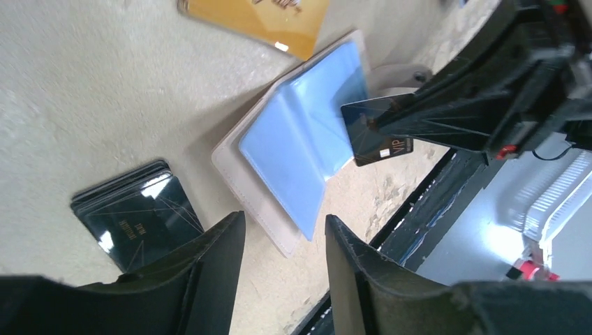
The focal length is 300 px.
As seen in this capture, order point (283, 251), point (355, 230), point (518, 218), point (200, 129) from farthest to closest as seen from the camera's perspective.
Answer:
point (518, 218) → point (355, 230) → point (283, 251) → point (200, 129)

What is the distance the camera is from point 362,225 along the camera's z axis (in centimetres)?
33.4

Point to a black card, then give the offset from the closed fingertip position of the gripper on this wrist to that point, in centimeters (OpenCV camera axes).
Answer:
(136, 216), offset (-9.2, 0.4, 3.3)

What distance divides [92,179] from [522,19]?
0.834ft

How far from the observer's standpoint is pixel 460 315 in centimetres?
3.5

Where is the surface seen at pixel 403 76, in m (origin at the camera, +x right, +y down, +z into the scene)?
(0.088, -0.080, 0.256)

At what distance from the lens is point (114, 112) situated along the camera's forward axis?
0.164 m

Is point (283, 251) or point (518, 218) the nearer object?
point (283, 251)

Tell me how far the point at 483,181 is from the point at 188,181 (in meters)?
0.430

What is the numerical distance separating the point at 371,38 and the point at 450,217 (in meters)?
0.303

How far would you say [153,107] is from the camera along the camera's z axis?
6.87 inches

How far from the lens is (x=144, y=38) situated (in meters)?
0.160

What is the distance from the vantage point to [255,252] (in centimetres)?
26.0

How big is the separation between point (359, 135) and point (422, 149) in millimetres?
124

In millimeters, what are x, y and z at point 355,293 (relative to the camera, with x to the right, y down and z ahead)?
(14, 32, 77)

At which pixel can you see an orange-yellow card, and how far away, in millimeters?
(255, 15), 176 millimeters

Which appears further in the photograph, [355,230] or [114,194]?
[355,230]

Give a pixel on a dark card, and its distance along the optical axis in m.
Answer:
(377, 131), 0.255 m

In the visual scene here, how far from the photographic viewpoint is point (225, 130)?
0.670 ft

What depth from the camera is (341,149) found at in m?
0.260
